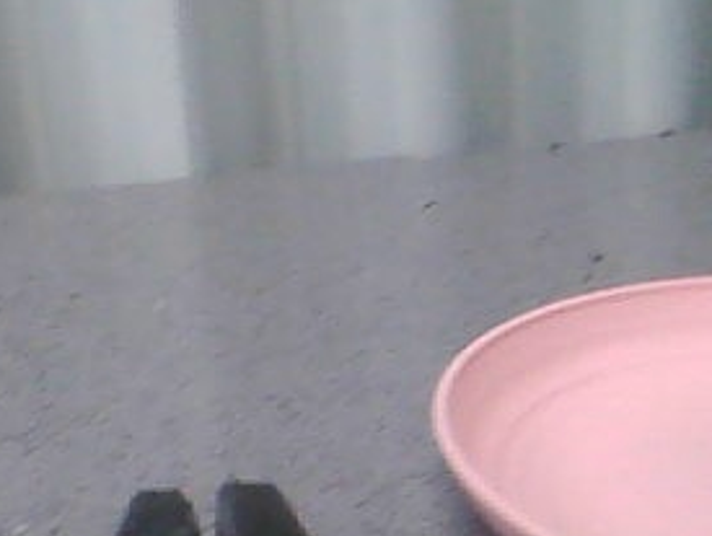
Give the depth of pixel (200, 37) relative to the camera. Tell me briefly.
27.8 inches from the camera.

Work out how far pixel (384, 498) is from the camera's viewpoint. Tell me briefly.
Estimated at 13.8 inches.

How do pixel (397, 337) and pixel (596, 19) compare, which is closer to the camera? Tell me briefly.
Going with pixel (397, 337).

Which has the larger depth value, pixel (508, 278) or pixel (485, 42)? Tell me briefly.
Pixel (485, 42) sits farther back.

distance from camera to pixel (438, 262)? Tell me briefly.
Looks like 21.4 inches.

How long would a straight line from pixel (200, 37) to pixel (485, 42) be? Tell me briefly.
It comes to 6.3 inches.

